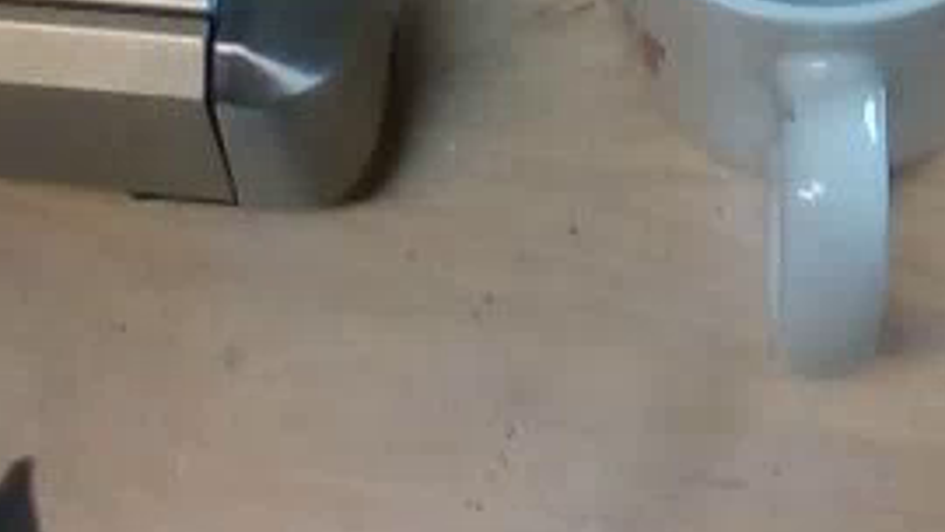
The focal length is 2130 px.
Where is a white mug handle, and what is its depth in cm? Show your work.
Location: (834, 159)
Endpoints: (771, 213), (887, 213)
Size in pixels = 887 - 771 = 116 px
Physical size ≈ 1.7 cm
Depth = focal length · physical size / size in pixels = 2130 · 1.7 / 116 = 31.2 cm
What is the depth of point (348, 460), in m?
0.402
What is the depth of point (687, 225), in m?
0.408
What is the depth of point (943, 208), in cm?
40.3
